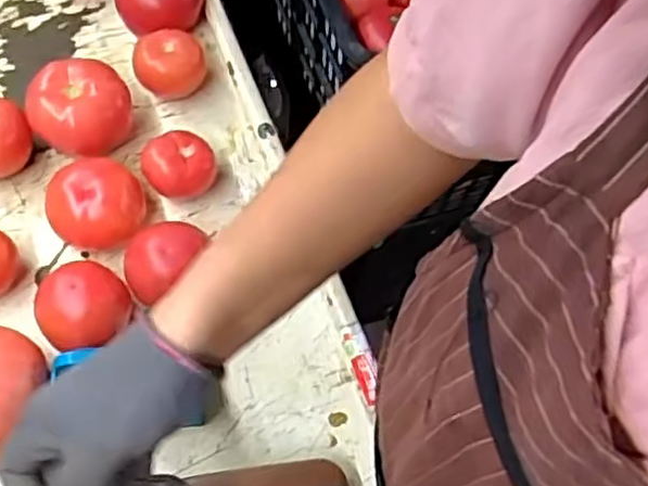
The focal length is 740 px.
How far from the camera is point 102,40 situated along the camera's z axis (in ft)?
2.360

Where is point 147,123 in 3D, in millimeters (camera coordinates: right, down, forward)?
(-165, -112, 685)

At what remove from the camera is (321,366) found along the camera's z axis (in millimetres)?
594

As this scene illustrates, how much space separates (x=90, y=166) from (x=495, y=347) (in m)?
0.443

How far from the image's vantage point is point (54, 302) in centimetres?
54.2

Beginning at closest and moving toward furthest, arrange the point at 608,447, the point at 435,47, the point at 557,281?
the point at 608,447
the point at 557,281
the point at 435,47

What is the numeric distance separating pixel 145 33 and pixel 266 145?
0.163 meters

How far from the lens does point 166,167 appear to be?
605 millimetres

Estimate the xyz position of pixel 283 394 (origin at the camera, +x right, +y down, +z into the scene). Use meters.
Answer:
(-0.032, 0.121, 0.583)

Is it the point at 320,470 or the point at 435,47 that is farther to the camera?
the point at 320,470

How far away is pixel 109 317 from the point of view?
1.793 ft

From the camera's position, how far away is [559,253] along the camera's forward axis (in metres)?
0.234

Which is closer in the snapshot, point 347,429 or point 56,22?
point 347,429

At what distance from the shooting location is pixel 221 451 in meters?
0.559

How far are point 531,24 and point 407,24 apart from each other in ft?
0.370

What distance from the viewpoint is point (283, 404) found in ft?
1.900

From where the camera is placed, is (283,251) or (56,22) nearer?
(283,251)

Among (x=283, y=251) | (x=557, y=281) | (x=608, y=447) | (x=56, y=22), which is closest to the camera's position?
(x=608, y=447)

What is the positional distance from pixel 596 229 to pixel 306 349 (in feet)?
1.304

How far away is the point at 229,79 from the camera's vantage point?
69.4 cm

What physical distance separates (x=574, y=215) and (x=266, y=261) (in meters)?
0.178

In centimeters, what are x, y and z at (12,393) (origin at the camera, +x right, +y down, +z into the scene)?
(-21.9, 10.6, 50.5)

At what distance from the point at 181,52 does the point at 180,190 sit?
13.7cm
